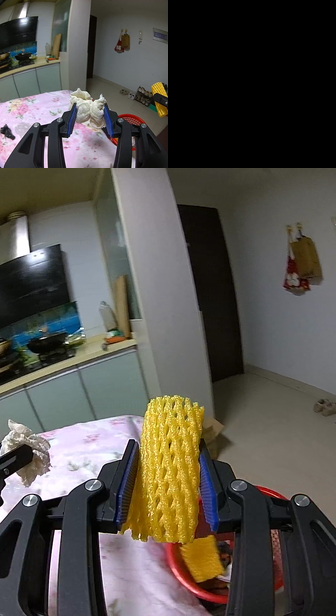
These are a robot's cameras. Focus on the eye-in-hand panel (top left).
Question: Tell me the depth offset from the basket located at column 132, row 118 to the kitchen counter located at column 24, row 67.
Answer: roughly 50.0 centimeters

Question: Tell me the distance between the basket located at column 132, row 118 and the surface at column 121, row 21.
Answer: roughly 212.8 centimeters

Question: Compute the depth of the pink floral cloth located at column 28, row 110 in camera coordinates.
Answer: roughly 32.2 centimeters

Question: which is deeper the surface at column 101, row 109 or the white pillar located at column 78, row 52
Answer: the white pillar located at column 78, row 52

